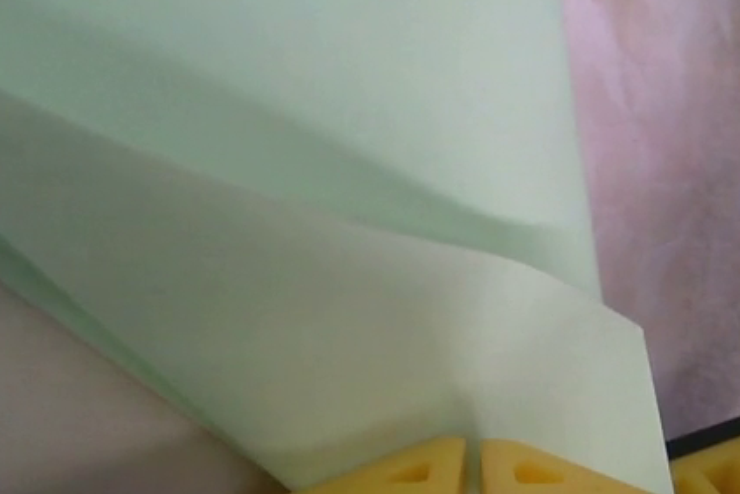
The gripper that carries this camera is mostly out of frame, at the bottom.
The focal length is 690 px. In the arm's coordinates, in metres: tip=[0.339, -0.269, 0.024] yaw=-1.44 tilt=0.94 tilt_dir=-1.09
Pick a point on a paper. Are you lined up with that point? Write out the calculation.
Paper: pixel (308, 130)
Where the gripper would land if lowered straight down: (428, 451)
Offset right in the image ≈ -0.020 m
Offset up in the image ≈ 0.047 m
Image right, in the arm's axes = (cos(yaw), sin(yaw)) = (cos(-1.44), sin(-1.44)) = (0.130, -0.991)
Image up, in the arm's axes = (-sin(yaw), cos(yaw)) = (0.991, 0.130)
Move = offset right × image right + offset up × image up = -0.020 × (0.130, -0.991) + 0.047 × (0.991, 0.130) = (0.044, 0.026) m
Goal = tip + move = (0.339, -0.269) + (0.044, 0.026) = (0.383, -0.243) m
Distance to move = √(0.044² + 0.026²) = 0.051 m
Lined up (within 0.02 m)? 0.051 ≥ 0.02, so no
